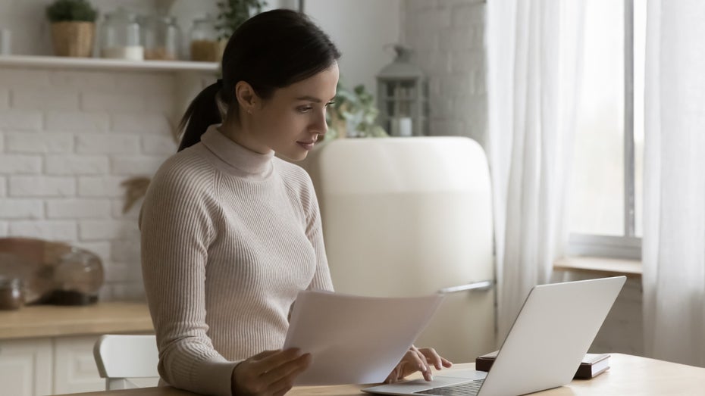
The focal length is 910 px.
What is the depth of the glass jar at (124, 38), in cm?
342.4
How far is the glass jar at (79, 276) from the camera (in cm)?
338.7
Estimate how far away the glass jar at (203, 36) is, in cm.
356.2
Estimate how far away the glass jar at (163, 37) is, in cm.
352.0
